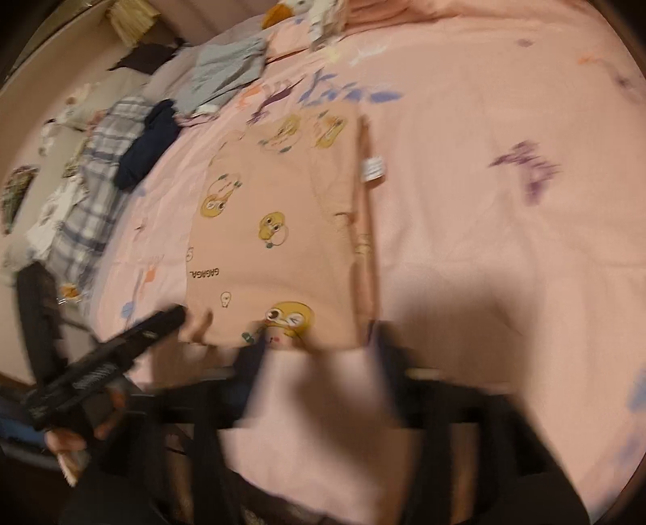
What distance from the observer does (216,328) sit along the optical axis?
0.587 ft

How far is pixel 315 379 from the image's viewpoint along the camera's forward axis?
0.451 ft

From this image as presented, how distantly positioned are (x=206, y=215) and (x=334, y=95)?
8.10 inches

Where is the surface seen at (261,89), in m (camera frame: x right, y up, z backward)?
(-0.114, 0.318, -0.359)

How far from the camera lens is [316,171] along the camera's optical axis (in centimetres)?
16.8

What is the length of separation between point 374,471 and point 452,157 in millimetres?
206

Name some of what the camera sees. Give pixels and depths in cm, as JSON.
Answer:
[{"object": "grey-blue garment", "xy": [230, 69], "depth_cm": 42.9}]

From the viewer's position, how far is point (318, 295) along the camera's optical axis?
0.146m

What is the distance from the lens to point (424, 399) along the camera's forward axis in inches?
2.59

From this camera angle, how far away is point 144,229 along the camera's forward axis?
14.94 inches

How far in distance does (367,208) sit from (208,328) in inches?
6.05

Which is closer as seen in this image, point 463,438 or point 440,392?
point 440,392

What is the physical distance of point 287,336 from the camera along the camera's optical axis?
5.67 inches

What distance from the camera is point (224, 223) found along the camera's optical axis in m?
0.196

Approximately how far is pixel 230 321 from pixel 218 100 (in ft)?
1.724

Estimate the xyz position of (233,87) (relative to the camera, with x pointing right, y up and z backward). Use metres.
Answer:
(-0.209, 0.406, -0.434)

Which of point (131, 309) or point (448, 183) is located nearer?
point (448, 183)

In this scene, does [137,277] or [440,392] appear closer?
[440,392]
